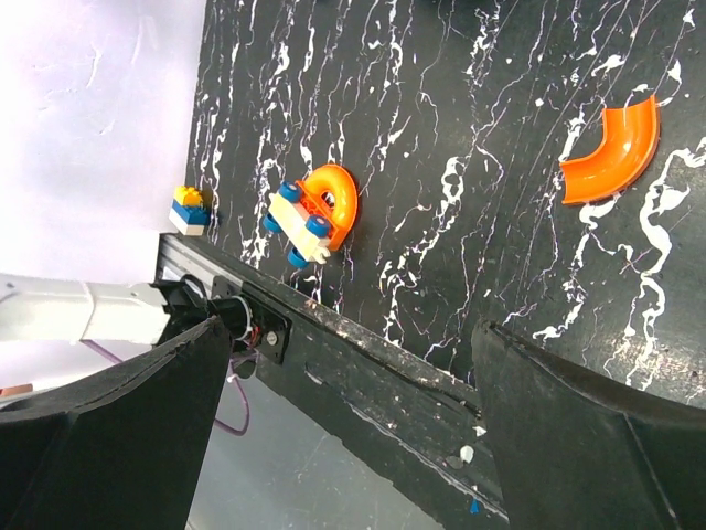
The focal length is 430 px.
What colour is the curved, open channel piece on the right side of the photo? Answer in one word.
Orange
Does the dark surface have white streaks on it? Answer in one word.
Yes
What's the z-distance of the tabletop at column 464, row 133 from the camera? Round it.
40 cm
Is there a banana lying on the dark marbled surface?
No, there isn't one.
